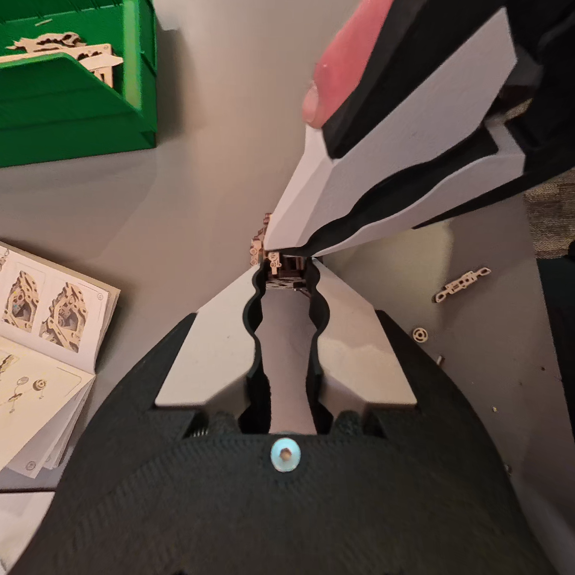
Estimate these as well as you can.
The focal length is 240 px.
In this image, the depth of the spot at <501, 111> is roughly 0.078 m.
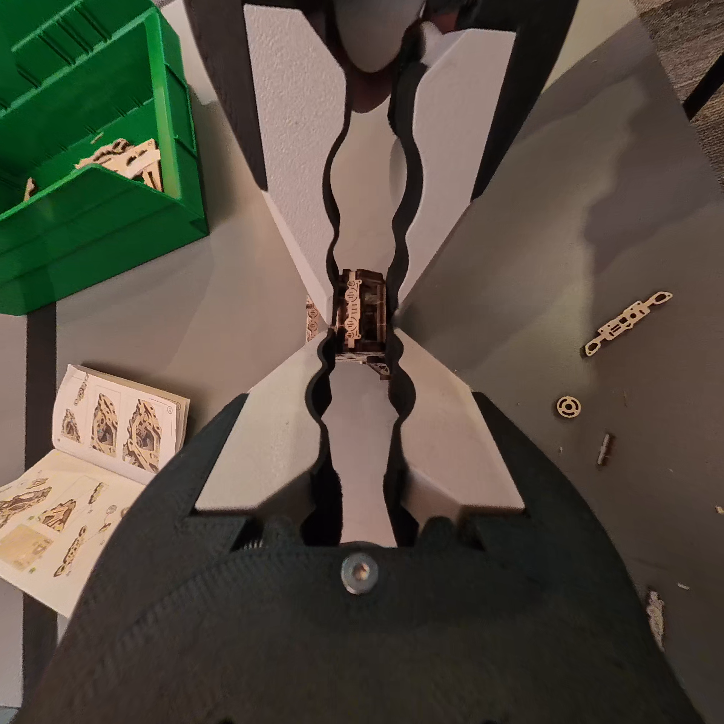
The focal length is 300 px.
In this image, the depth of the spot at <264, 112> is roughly 0.085 m.
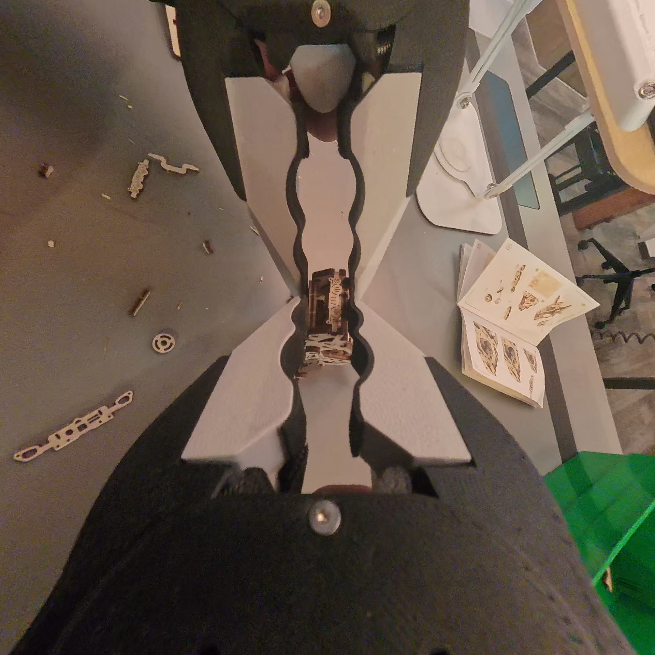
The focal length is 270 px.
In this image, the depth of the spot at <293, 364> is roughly 0.104 m.
